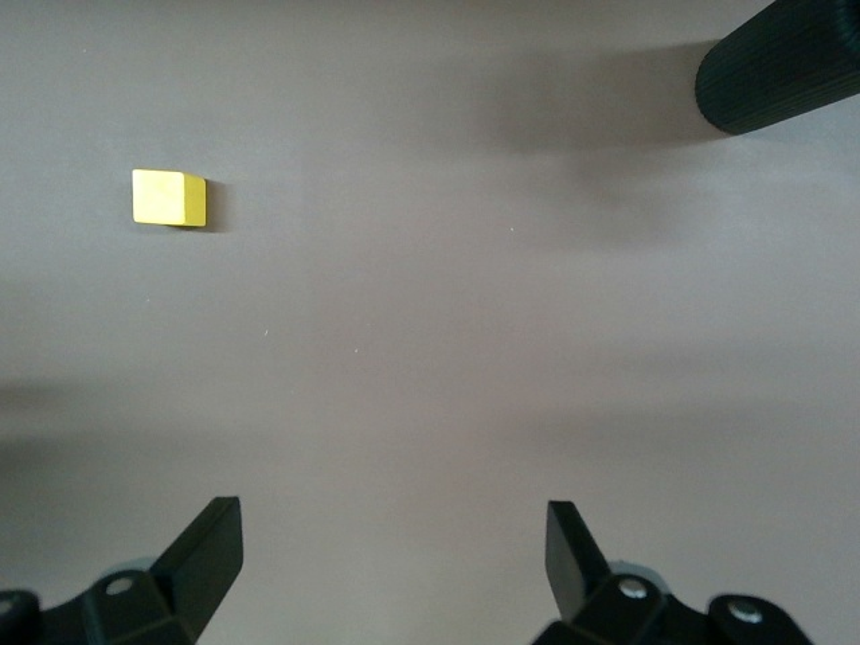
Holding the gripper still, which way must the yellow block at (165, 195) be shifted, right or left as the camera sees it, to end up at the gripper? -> right
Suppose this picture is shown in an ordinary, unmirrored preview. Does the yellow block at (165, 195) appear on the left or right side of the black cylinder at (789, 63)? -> left
